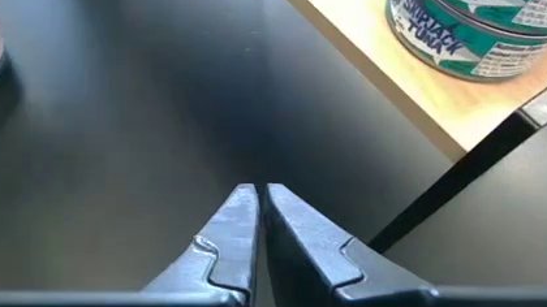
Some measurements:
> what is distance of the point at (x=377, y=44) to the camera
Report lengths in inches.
About 8.9 inches.
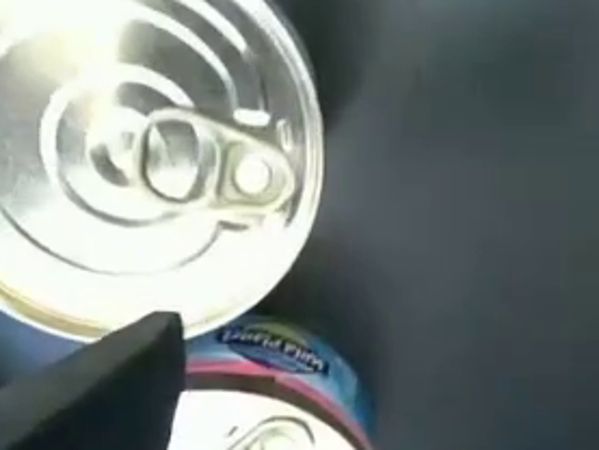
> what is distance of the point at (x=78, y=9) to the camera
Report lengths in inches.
About 5.3 inches.
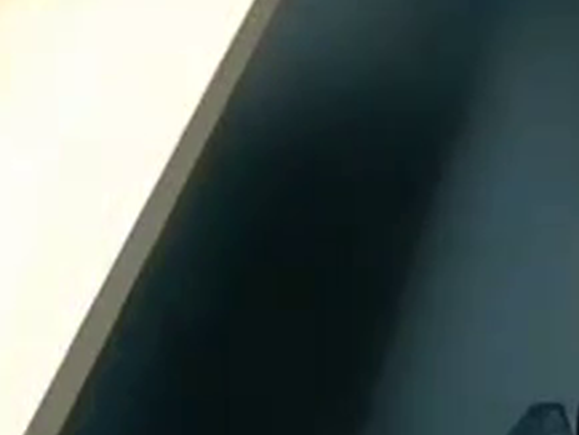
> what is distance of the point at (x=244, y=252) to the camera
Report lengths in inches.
About 15.8 inches.
